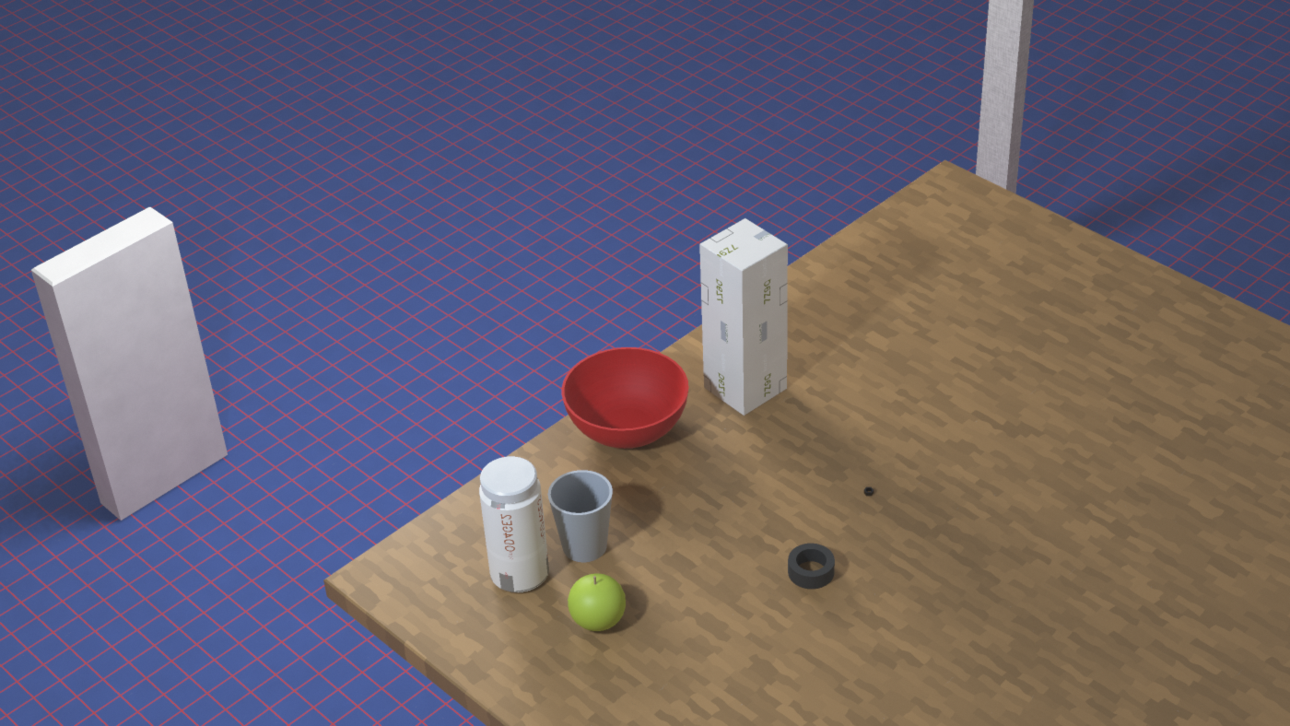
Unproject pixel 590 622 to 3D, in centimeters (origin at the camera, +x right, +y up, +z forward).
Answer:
(-5.6, -26.4, 206.9)

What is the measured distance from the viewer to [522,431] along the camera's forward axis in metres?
3.736

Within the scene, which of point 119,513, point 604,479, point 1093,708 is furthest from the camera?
point 119,513

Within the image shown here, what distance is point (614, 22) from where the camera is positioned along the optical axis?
190.36 inches

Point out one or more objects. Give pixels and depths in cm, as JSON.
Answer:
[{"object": "bowl", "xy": [625, 396], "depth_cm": 236.4}, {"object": "jar", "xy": [513, 524], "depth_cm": 207.2}]

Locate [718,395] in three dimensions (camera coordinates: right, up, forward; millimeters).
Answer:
(85, -38, 2366)

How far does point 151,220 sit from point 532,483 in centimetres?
153.5

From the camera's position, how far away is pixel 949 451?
2.282 metres

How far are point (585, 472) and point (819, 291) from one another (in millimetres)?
493

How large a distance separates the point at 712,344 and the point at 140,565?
5.146ft

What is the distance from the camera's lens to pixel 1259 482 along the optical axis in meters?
2.225

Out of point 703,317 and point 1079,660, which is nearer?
point 1079,660

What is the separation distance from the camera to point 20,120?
15.143 ft

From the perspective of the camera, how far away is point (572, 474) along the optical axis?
2.164 meters

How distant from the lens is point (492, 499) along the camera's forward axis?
205.9cm

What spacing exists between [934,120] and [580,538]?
2.527 metres

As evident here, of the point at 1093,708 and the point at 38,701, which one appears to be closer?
the point at 1093,708

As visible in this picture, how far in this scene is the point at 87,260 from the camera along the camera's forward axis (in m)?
3.297
